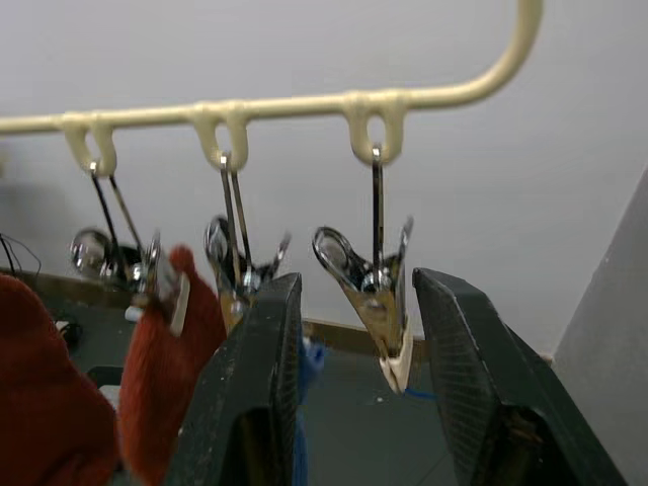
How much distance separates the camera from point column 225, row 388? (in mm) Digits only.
65
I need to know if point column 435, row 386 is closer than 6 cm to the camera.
no
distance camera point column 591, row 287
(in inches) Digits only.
31.8
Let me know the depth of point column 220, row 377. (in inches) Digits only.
2.6
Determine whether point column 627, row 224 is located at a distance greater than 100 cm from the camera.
no
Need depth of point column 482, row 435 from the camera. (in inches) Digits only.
2.6
